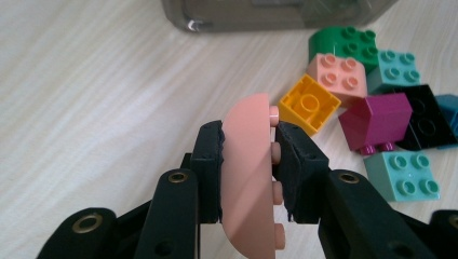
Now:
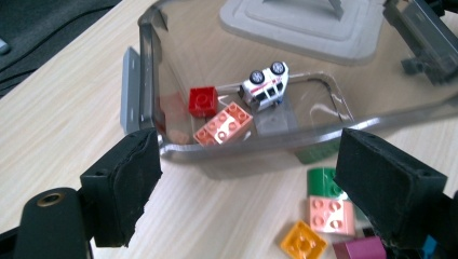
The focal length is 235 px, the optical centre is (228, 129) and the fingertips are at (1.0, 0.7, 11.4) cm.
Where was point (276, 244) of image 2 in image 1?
[275, 105]
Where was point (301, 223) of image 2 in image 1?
[308, 78]
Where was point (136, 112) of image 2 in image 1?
out of view
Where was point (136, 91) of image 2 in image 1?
out of view
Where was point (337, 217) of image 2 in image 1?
[351, 76]
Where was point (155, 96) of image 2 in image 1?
out of view
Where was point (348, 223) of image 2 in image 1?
[363, 86]
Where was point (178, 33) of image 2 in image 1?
out of view
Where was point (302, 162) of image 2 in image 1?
[305, 23]
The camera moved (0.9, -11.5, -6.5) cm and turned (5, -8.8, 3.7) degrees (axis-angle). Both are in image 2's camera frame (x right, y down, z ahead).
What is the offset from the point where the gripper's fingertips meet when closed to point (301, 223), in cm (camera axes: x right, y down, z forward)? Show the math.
In image 1: (308, 78)
Lens distortion: small
With the camera's turn undone = (308, 78) rotated by (-5, 8.8, -3.7) degrees = (346, 90)
Parallax in y = 90 − 223 = -133 px
Pixels from centre = 90 − 129 = -39 px
Depth = (focal length × move down − pixels from centre × move ahead) / parallax = (235 × (-11.5) − (-39) × (-6.5)) / (-133) = (-2702.5 − 253.5) / (-133) = -2956 / (-133) = 22.2 cm
Right of the camera = (x − centre x) × depth / focal length = (301 − 228) × 22.2 / 235 = 6.9 cm
Down from the camera = (y − centre y) × depth / focal length = (223 − 129) × 22.2 / 235 = 8.9 cm
From the fingertips = (right, down, depth) − fingertips = (6.9, 8.9, 22.2) − (1.0, 0.7, 11.4) = (5.9, 8.2, 10.8) cm
Between the fingers? no
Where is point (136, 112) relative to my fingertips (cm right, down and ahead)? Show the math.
In image 1: out of view, so can't triangulate
Depth by eye ≈ 18.7 cm
Right of the camera = (x − centre x) × depth / focal length = (136 − 228) × 18.7 / 235 = -7.3 cm
Down from the camera = (y − centre y) × depth / focal length = (112 − 129) × 18.7 / 235 = -1.4 cm
From the fingertips = (right, down, depth) − fingertips = (-7.3, -1.4, 18.7) − (1.0, 0.7, 11.4) = (-8.3, -2.1, 7.3) cm
Between the fingers? no
